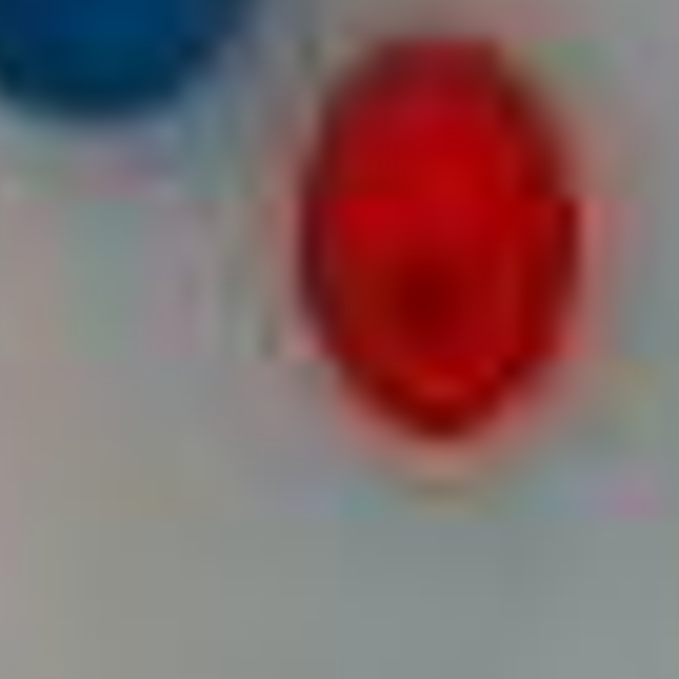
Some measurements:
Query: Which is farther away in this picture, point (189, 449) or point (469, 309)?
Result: Point (189, 449) is more distant.
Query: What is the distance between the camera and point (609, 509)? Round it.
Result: It's about 12 inches away.
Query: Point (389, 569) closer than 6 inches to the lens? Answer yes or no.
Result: No.
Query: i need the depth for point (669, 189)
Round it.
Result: Estimated at 11 inches.
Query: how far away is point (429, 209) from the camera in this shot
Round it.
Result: Somewhere near 10 inches.
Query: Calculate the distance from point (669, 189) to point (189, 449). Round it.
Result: My estimate is 4 inches.
